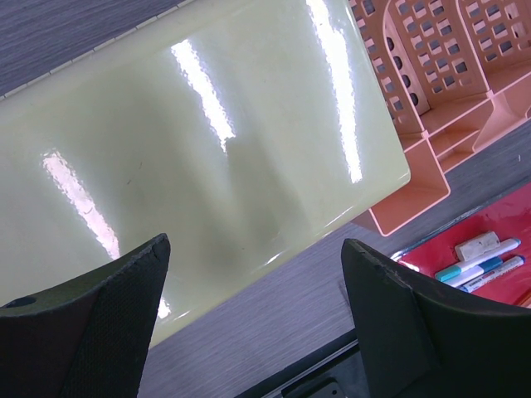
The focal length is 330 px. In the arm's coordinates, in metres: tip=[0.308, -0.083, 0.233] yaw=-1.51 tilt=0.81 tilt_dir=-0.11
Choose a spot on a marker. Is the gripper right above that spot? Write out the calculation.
Marker: pixel (511, 244)
Spot straight below the gripper: (249, 229)
Gap right in the image ≈ 0.361 m
Gap up in the image ≈ -0.059 m
Image right, in the arm's axes = (cos(yaw), sin(yaw)) = (cos(-1.51), sin(-1.51)) = (0.061, -0.998)
Image up, in the arm's axes = (-sin(yaw), cos(yaw)) = (0.998, 0.061)
Move = gap right × image right + gap up × image up = 0.361 × (0.061, -0.998) + (-0.059) × (0.998, 0.061) = (-0.037, -0.364) m
Goal = tip + move = (0.308, -0.083) + (-0.037, -0.364) = (0.271, -0.447) m
Distance to move = √((-0.037)² + (-0.364)²) = 0.366 m
Lined up (within 0.02 m)? 0.366 ≥ 0.02, so no
